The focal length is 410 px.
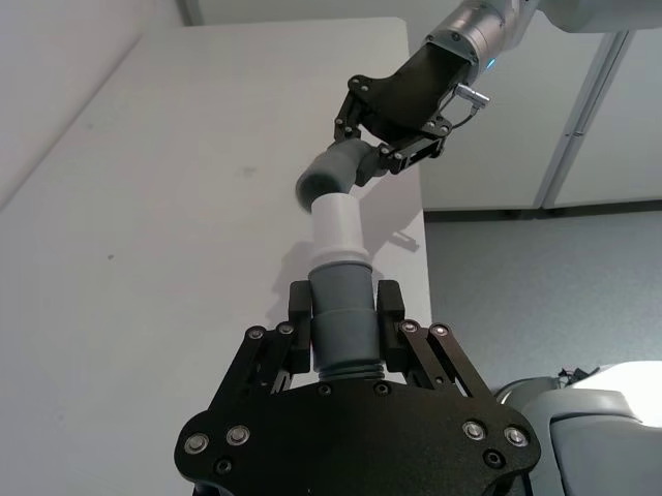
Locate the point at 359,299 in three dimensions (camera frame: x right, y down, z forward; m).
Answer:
(0.012, 0.020, 0.161)

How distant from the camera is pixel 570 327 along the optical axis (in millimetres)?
1129

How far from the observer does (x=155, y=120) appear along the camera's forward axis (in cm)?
53.1

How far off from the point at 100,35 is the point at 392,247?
553 millimetres

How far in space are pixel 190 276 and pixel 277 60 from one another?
41.4 centimetres

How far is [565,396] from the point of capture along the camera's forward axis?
0.721 m

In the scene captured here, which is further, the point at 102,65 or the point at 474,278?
the point at 474,278

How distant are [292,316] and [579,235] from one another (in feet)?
4.797

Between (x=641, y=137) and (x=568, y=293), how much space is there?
1.639 ft

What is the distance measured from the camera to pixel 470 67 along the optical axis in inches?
14.05

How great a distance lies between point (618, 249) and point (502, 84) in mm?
705

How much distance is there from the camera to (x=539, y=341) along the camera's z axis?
1.104 m

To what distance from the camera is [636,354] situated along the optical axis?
1.074m

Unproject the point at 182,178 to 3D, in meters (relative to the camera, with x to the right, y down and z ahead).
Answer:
(-0.165, -0.080, 0.454)

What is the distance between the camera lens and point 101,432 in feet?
0.919

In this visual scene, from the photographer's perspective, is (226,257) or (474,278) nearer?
(226,257)

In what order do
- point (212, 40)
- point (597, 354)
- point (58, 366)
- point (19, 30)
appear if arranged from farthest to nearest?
point (597, 354) > point (212, 40) > point (19, 30) > point (58, 366)

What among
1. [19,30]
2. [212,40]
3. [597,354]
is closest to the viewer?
[19,30]

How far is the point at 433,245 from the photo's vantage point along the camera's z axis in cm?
133.7

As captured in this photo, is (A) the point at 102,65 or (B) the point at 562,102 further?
(B) the point at 562,102

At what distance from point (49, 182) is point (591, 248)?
1.444 meters

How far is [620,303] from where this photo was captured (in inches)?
46.28

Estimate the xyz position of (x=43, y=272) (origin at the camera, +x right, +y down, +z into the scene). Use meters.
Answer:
(-0.264, 0.021, 0.372)
